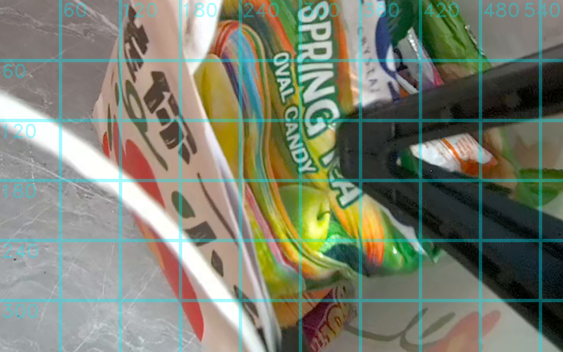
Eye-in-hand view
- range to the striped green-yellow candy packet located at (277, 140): 13.1 cm.
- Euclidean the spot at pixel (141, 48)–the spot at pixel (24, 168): 26.2 cm.
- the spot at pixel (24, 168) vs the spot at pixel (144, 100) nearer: The spot at pixel (144, 100).
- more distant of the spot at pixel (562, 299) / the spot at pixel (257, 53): The spot at pixel (257, 53).
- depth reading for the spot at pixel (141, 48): 12.5 cm.
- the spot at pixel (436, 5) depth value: 17.4 cm.
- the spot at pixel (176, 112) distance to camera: 11.7 cm.
